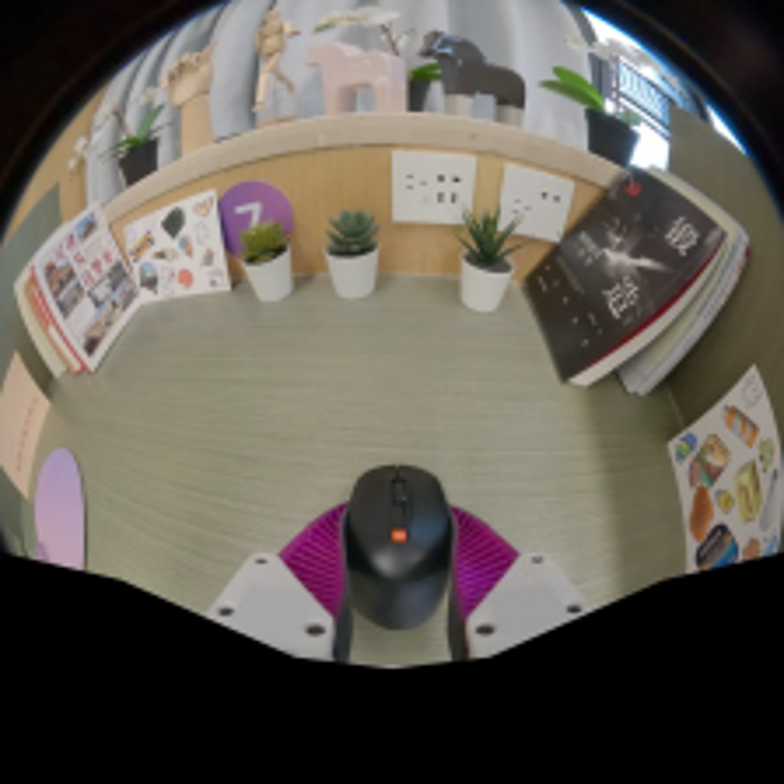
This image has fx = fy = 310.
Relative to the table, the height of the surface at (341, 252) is 55 mm.
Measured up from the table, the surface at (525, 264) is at 31 mm.
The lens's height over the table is 209 mm.
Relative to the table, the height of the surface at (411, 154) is 161 mm.
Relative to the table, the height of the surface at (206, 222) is 107 mm.
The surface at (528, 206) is 116 mm above the table.
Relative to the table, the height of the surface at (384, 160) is 153 mm.
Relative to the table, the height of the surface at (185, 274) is 37 mm.
